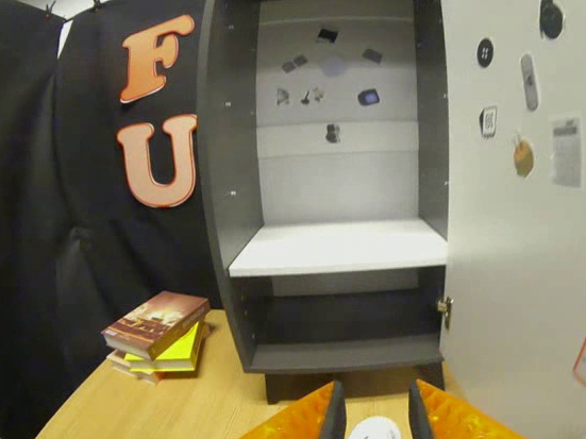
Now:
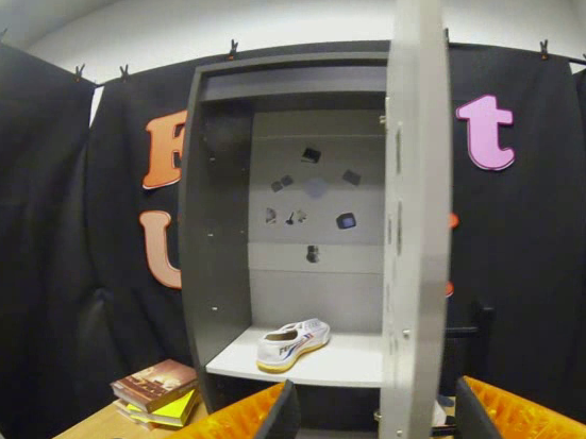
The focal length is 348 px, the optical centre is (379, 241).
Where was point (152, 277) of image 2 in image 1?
[135, 200]
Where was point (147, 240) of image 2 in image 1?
[127, 159]
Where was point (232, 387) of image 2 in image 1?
[255, 300]
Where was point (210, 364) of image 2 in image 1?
[232, 265]
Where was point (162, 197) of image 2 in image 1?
[144, 107]
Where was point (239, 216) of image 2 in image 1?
[249, 99]
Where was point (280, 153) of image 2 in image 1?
[291, 35]
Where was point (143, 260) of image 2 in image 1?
[123, 183]
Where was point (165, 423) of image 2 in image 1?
[173, 370]
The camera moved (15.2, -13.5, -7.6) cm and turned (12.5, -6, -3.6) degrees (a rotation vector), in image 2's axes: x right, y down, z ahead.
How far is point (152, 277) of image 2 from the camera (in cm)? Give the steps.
In image 1: (135, 200)
Lens distortion: too large to triangulate
Depth by eye ~ 108.3 cm
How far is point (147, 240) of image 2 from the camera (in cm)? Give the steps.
In image 1: (127, 159)
Lens distortion: too large to triangulate
Depth by eye ~ 107.4 cm
